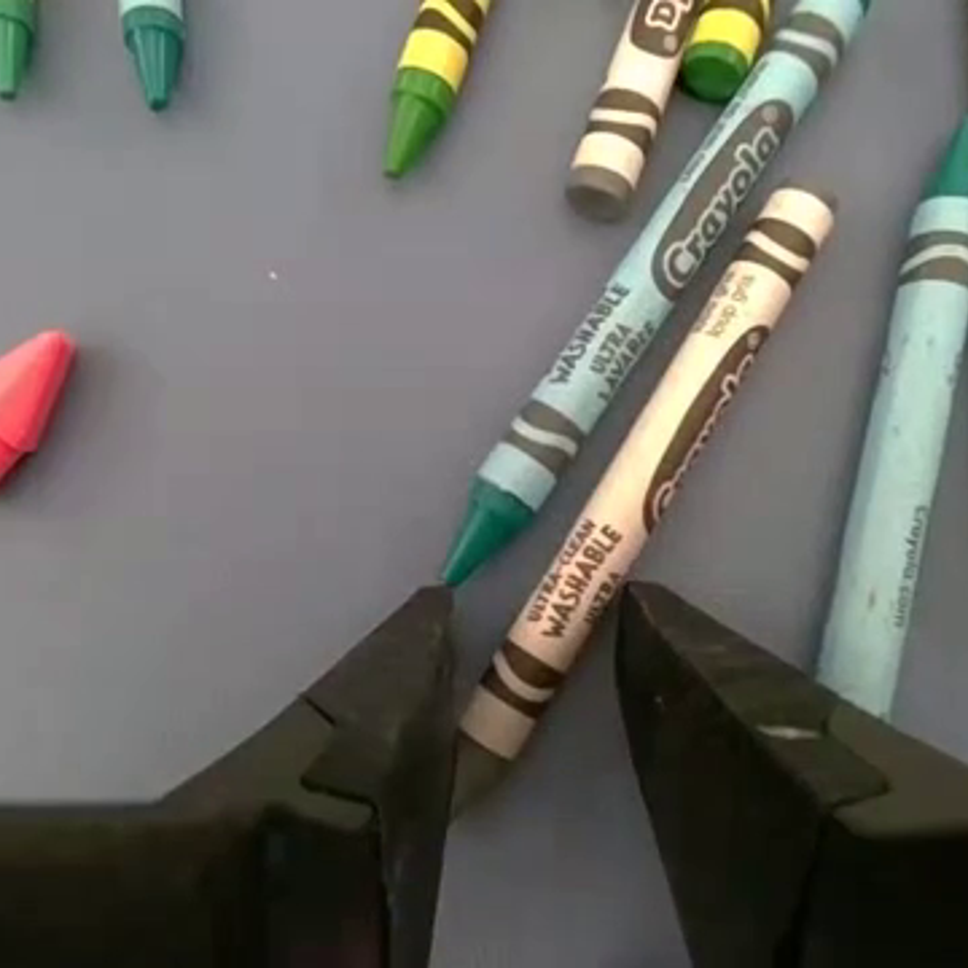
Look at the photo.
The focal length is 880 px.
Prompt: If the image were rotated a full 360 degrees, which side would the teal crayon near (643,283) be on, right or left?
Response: right

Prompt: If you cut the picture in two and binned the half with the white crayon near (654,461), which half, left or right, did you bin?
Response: right

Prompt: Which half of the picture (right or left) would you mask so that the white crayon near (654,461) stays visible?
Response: left

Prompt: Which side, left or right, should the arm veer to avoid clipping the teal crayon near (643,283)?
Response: left

